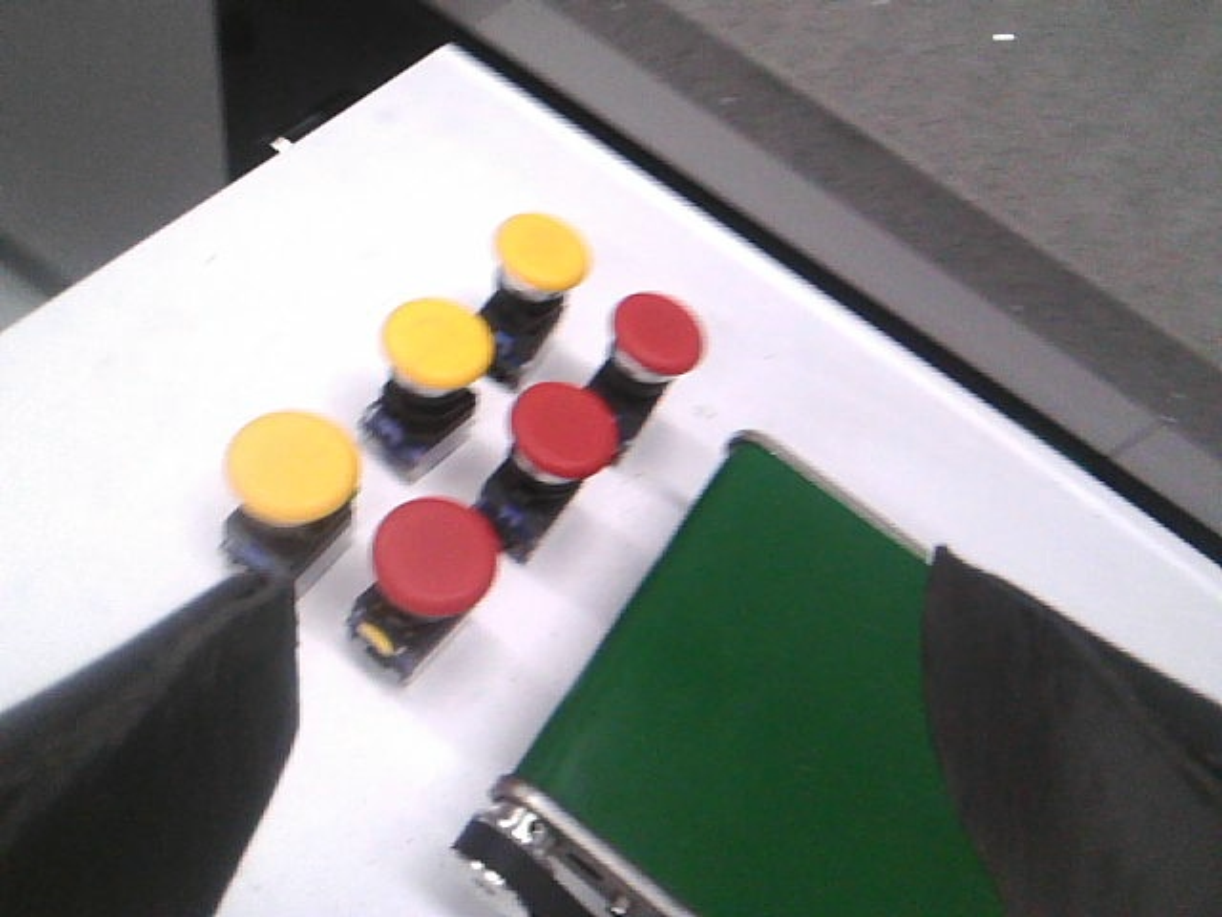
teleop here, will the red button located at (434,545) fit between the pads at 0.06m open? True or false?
true
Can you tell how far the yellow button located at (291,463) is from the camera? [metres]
approximately 0.283m
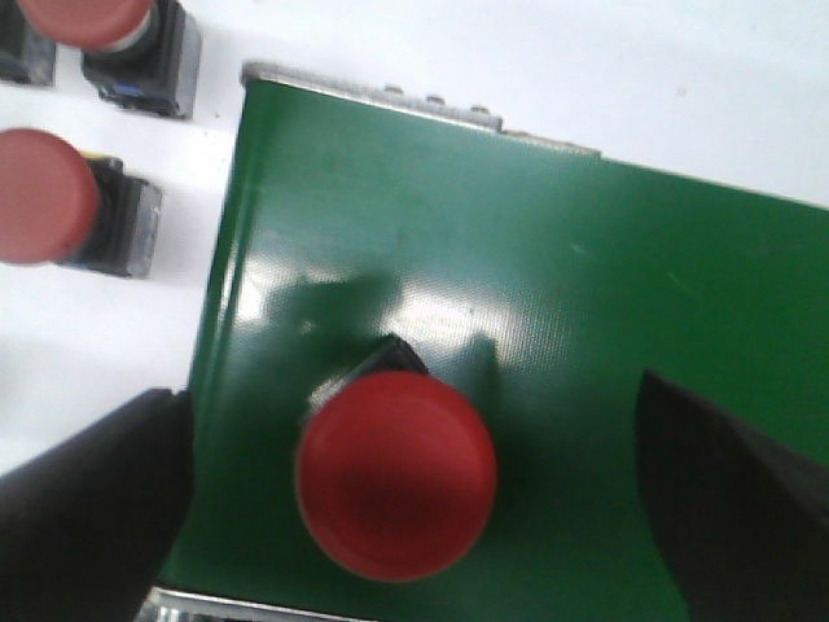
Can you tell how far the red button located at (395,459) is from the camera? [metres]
approximately 0.117m
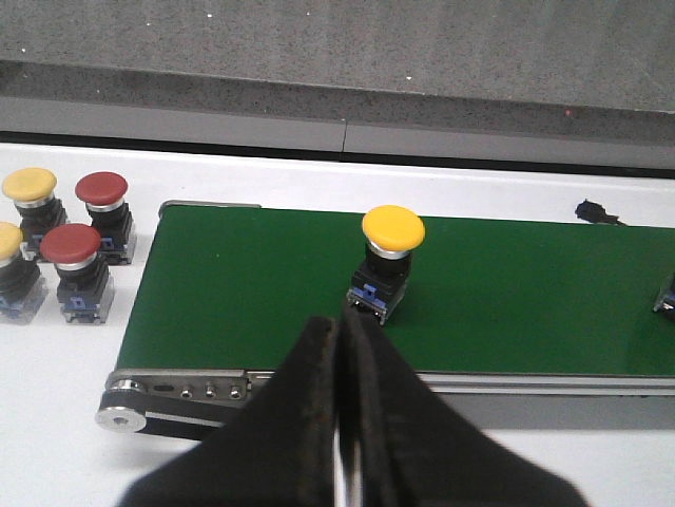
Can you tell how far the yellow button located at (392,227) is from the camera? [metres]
approximately 0.315m
